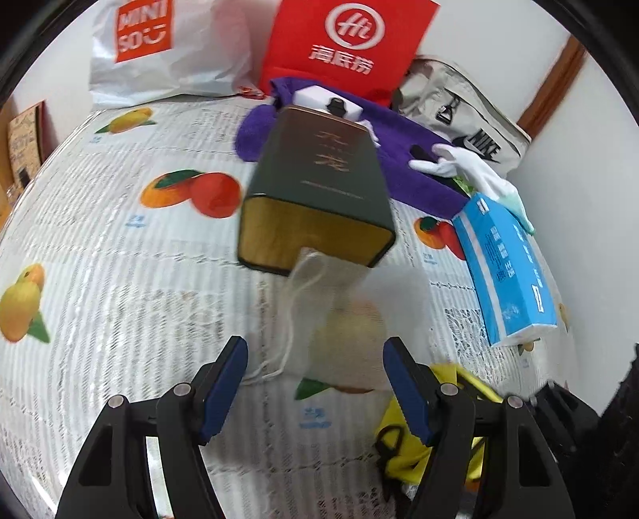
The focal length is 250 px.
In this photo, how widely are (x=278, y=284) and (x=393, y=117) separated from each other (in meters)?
0.362

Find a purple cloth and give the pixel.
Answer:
(404, 160)

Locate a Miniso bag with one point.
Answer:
(160, 48)

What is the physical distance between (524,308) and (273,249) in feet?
0.672

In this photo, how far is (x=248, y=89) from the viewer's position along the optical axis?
0.282m

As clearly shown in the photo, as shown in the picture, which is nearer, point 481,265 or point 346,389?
point 346,389

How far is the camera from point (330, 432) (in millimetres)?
113

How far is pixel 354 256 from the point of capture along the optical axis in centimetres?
13.6

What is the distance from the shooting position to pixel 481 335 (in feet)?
0.615

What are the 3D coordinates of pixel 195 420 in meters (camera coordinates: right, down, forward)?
(-0.039, 0.046, 0.062)

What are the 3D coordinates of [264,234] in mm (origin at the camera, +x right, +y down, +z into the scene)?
(-26, -22, 123)

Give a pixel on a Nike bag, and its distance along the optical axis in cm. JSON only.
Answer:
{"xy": [463, 116], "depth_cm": 31.3}

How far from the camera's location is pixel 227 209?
0.550 ft

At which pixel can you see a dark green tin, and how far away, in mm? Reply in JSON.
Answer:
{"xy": [320, 192], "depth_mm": 111}

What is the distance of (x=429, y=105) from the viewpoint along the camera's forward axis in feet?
1.066

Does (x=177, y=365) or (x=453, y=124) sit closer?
(x=177, y=365)

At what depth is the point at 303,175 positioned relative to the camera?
113 mm

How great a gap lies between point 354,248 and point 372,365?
0.236 feet

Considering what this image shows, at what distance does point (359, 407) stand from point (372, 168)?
0.143 m

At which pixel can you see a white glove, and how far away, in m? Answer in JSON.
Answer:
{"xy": [480, 176], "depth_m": 0.237}

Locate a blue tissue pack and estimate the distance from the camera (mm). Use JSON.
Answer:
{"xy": [507, 271], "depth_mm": 175}

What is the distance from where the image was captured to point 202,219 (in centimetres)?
15.7

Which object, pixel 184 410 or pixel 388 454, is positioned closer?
pixel 184 410
